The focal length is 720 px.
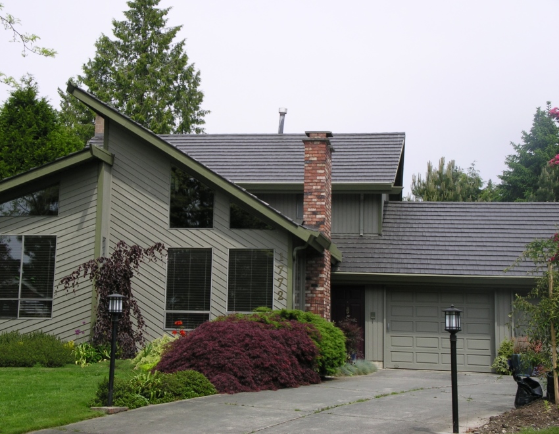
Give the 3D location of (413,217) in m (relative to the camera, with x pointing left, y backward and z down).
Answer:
(-3.77, -20.09, 0.01)

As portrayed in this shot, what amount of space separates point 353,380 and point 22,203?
8.10m

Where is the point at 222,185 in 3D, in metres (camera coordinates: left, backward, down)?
(1.20, -15.12, -0.66)

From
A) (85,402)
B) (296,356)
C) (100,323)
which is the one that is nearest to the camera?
(85,402)

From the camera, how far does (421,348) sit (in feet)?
58.6

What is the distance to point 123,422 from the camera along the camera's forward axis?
862 cm

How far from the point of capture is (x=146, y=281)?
50.8 feet

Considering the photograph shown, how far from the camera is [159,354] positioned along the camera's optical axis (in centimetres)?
1310

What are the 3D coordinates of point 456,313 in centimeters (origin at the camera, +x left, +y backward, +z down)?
(-221, -891, 121)

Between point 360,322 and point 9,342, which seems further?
point 360,322

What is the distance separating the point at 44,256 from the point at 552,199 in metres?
29.8

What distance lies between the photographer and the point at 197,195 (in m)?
15.7

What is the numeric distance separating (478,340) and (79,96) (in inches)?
435

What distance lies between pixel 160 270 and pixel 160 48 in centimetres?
2442

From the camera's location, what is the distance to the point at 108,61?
1480 inches

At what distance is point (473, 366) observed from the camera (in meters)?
17.6

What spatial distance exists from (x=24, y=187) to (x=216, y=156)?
690cm

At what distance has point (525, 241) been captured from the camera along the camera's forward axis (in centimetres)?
1877

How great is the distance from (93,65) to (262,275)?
2631 cm

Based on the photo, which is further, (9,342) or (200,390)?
(9,342)

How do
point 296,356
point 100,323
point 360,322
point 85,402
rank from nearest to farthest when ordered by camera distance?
point 85,402 → point 296,356 → point 100,323 → point 360,322

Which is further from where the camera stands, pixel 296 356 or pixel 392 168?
pixel 392 168

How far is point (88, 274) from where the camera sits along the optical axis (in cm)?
1527
